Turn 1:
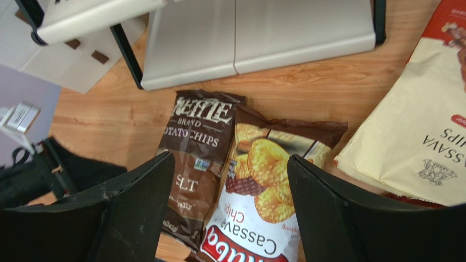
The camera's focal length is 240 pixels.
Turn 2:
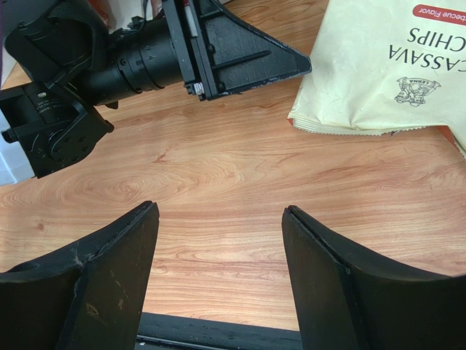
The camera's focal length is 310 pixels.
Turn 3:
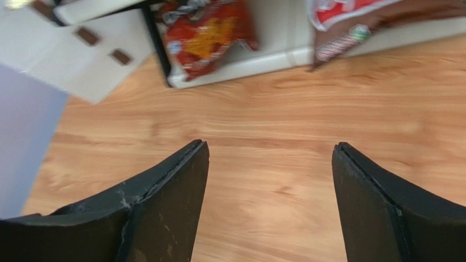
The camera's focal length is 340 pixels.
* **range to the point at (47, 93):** 82 cm
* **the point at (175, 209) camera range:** 11 cm
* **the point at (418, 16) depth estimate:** 32 cm
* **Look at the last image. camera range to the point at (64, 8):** 43 cm
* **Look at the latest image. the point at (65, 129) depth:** 78 cm
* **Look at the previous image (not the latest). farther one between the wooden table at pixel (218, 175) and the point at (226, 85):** The wooden table at pixel (218, 175)
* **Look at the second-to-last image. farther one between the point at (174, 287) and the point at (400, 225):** The point at (174, 287)
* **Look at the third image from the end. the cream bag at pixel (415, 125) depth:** 27 cm
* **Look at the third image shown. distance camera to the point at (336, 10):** 36 cm
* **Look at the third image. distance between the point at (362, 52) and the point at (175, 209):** 39 cm
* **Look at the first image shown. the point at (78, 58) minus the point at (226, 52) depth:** 11 cm
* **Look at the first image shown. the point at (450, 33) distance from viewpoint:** 27 cm
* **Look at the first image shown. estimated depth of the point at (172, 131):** 44 cm
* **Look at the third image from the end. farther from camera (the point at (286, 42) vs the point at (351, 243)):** The point at (286, 42)
